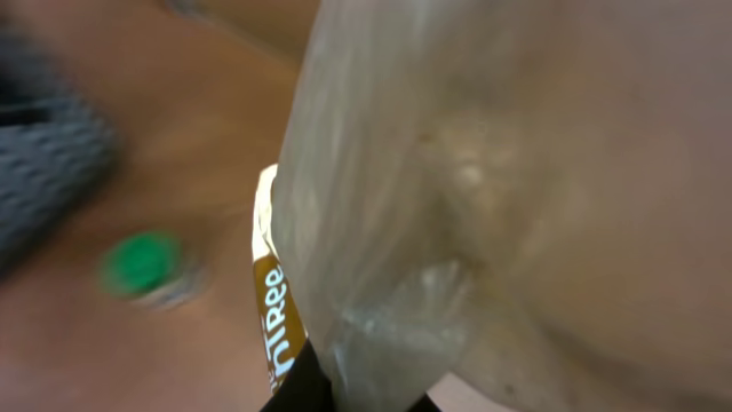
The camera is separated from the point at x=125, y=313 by 46.3cm.
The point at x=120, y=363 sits 43.5cm from the camera.
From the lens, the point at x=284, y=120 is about 58.7cm away.
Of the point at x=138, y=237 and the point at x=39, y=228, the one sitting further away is the point at x=39, y=228.
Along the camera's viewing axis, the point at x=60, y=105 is 43.7cm out.
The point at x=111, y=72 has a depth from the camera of 68.2cm.
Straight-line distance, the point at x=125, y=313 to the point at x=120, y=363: 6.0cm.
